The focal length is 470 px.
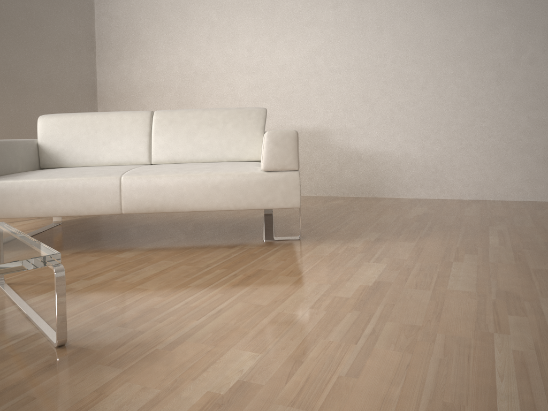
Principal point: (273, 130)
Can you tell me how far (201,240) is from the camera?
8.27 feet

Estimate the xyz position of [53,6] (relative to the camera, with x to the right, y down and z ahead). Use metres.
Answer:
(-2.21, -1.24, 4.69)

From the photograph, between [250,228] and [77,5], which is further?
[77,5]

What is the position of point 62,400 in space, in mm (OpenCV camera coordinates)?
(-455, 581, 1011)

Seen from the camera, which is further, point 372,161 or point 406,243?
point 372,161

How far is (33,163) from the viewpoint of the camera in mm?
2842

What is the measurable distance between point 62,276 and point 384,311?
944mm

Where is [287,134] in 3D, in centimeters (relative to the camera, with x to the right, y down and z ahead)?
(6, 2, 232)

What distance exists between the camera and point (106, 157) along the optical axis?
2906 millimetres

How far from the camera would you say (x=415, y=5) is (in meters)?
3.79

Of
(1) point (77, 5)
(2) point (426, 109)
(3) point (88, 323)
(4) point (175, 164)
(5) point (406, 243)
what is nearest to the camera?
(3) point (88, 323)

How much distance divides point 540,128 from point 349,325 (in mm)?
2772

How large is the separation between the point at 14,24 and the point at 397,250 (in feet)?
12.9

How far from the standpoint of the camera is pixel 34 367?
116 cm

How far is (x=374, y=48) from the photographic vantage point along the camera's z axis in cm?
393

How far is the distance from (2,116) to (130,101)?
1223 mm

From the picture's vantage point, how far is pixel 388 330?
1307mm

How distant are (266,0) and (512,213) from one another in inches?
107

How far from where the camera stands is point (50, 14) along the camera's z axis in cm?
465

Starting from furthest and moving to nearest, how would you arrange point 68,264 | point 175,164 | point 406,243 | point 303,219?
1. point 303,219
2. point 175,164
3. point 406,243
4. point 68,264

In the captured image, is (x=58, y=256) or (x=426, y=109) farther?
(x=426, y=109)

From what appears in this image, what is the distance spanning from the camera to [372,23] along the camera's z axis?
3.93 meters

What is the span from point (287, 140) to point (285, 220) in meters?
0.89
